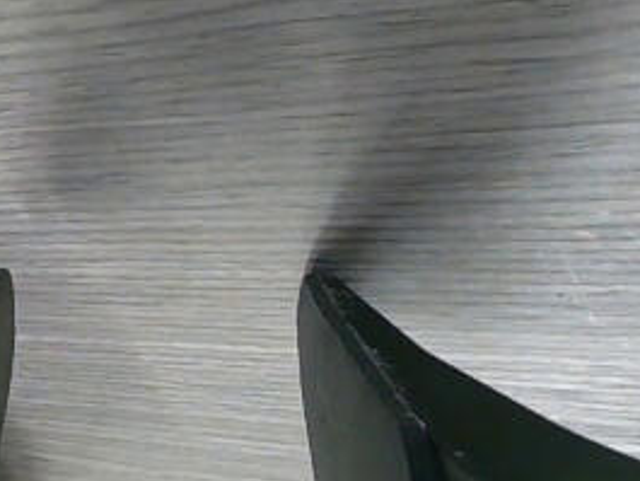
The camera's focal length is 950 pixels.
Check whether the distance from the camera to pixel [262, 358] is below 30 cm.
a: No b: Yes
b

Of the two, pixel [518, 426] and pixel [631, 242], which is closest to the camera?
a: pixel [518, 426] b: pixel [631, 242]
a

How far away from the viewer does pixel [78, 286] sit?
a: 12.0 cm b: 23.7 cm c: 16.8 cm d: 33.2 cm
c

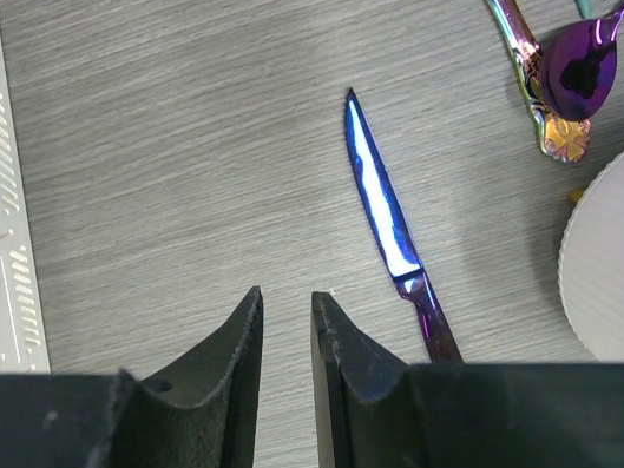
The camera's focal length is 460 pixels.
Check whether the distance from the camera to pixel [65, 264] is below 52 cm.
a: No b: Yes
b

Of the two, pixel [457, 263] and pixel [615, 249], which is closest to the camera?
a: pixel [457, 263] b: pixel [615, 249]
b

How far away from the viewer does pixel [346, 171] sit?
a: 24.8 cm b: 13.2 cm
a

